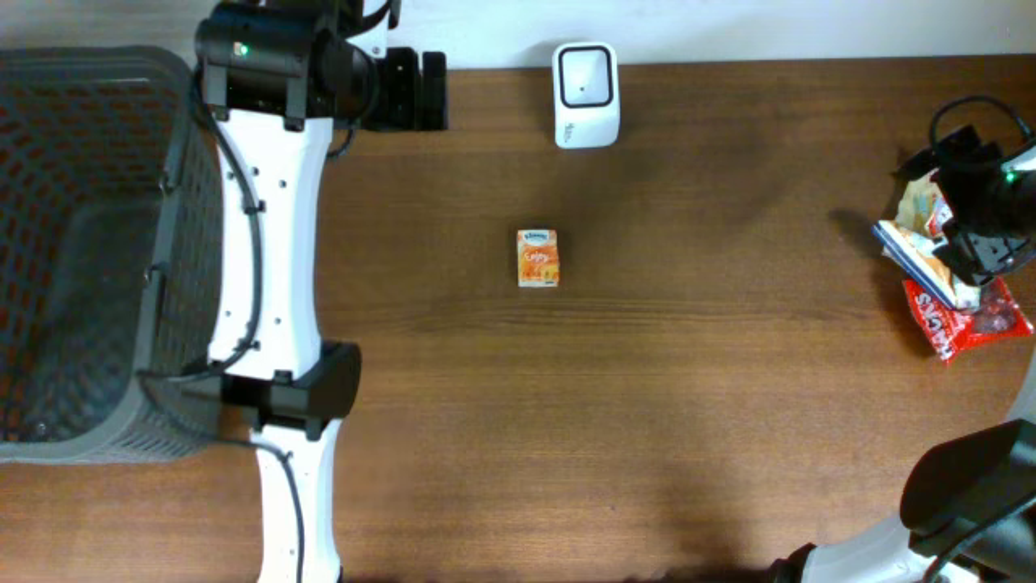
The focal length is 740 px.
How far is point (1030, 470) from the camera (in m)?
0.416
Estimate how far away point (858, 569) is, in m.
0.593
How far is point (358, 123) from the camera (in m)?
0.638
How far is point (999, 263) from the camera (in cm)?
66.7
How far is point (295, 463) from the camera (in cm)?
60.5
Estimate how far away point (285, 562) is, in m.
0.647
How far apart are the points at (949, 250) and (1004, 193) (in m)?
0.146
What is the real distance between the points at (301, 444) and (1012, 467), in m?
0.489
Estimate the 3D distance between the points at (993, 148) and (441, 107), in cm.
49.2
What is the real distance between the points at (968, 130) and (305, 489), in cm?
67.1
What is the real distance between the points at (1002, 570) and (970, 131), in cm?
39.7
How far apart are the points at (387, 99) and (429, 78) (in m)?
0.043
